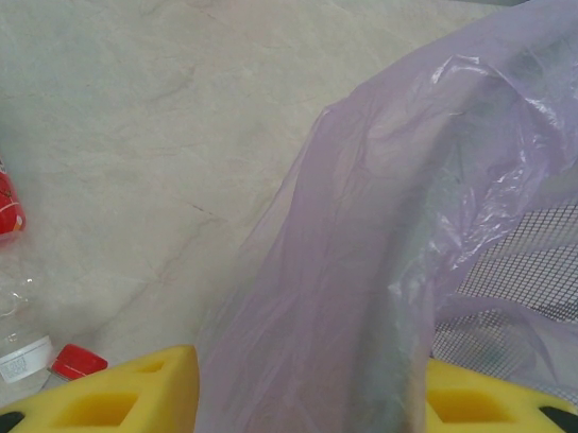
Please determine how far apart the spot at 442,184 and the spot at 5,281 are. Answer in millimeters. 303mm
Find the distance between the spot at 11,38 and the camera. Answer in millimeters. 326mm
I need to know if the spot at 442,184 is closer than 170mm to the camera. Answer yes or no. yes
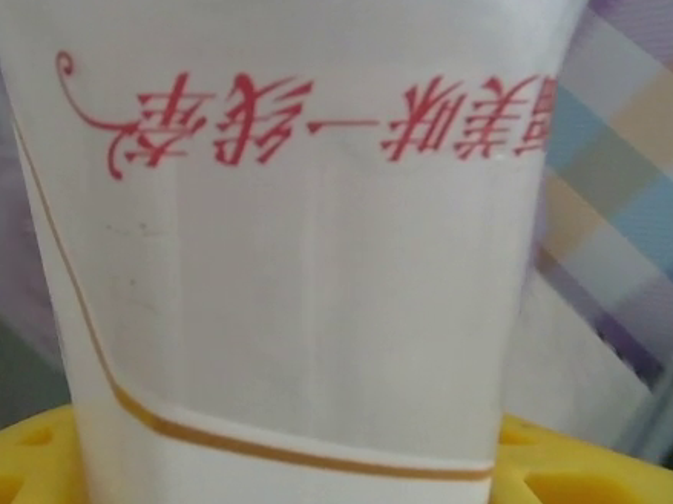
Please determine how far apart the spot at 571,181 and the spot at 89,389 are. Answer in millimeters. 825mm
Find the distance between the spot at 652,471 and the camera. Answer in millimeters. 74mm
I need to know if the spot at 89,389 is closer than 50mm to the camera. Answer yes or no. no
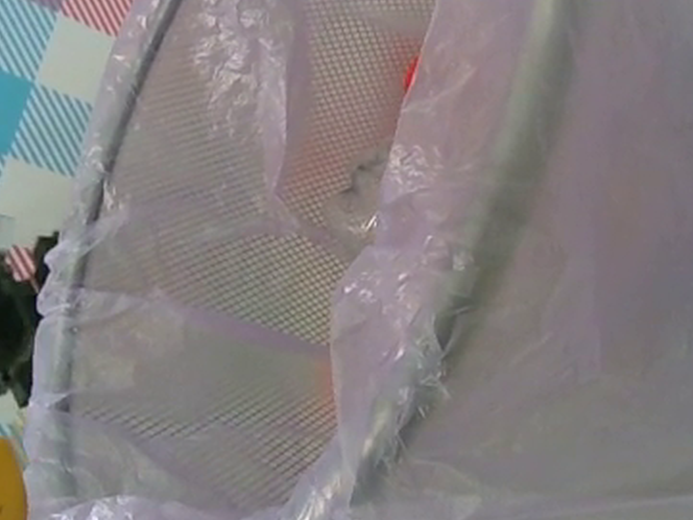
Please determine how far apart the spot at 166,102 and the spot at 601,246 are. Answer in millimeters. 252mm
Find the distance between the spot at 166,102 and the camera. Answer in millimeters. 326mm
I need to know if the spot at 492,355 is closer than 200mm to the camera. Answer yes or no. yes
